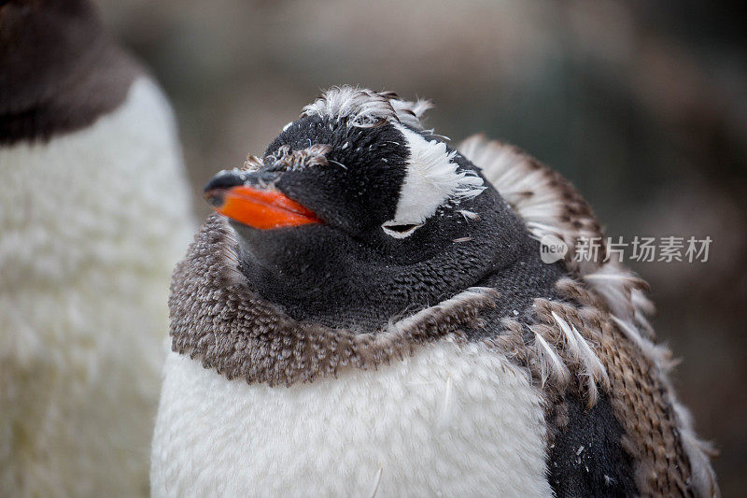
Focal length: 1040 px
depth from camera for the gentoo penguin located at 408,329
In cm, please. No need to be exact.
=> I'd estimate 44 cm.
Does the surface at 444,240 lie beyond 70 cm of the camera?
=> no
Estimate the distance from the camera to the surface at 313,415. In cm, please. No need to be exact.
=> Looks like 44 cm.
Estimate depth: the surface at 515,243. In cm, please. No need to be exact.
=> Looks like 48 cm.
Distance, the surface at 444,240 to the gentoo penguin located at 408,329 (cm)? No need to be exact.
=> Best guess: 4 cm.
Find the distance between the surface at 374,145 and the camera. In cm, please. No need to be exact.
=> It's about 44 cm away.
